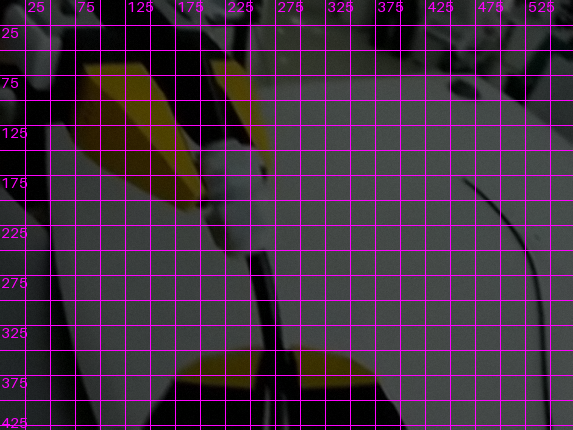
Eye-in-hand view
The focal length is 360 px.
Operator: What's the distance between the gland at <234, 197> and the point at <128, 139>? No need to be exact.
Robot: Around 3 cm
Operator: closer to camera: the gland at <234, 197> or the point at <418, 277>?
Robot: The gland at <234, 197>
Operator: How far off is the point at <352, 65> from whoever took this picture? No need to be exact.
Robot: Around 293 cm
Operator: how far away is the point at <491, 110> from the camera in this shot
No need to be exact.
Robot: Around 82 cm
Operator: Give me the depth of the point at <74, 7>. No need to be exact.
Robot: Around 9 cm
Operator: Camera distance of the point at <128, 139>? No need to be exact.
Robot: Around 9 cm
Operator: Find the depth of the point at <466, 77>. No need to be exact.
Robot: Around 99 cm
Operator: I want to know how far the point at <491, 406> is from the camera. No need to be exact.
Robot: Around 28 cm
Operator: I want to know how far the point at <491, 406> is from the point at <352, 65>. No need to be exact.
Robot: Around 307 cm
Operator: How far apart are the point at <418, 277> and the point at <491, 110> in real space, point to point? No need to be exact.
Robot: Around 68 cm
